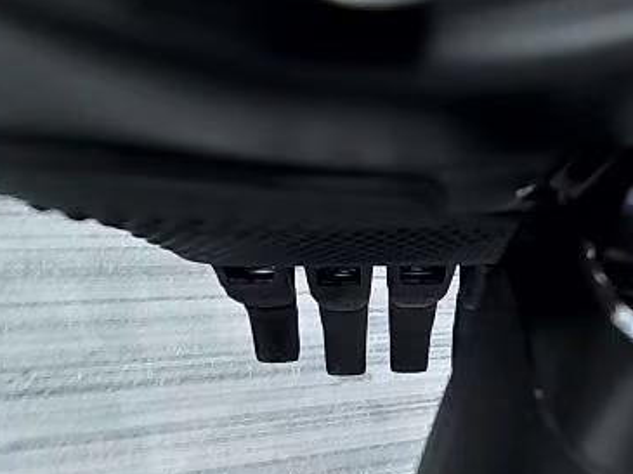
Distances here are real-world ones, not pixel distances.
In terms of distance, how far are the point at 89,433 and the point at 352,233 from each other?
1.834 feet

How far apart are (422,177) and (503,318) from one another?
0.069ft

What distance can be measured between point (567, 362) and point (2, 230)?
0.662 m

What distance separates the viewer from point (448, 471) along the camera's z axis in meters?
0.072

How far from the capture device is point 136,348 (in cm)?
57.7

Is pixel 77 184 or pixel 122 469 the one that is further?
pixel 122 469

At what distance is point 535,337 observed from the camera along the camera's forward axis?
0.195 ft

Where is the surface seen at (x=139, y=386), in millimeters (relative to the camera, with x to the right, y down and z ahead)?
(-182, 157, 564)

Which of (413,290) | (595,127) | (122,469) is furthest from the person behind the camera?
(122,469)

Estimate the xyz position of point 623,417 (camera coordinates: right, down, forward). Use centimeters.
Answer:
(3.3, 1.9, 5.0)

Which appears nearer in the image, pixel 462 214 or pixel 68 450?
pixel 462 214

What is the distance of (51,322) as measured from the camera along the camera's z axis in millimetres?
587

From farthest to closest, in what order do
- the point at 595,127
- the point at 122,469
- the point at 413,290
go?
the point at 122,469 → the point at 413,290 → the point at 595,127

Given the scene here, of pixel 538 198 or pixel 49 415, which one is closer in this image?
pixel 538 198

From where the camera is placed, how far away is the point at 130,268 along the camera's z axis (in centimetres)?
60.7

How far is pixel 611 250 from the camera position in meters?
0.059

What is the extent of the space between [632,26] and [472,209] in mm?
27

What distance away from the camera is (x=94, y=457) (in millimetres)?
539

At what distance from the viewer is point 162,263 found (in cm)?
61.0

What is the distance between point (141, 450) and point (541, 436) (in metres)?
0.562

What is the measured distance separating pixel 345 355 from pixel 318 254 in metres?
0.110

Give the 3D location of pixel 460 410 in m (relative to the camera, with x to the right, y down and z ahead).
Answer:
(0.021, 0.025, 0.072)

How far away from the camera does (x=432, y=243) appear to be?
82 mm
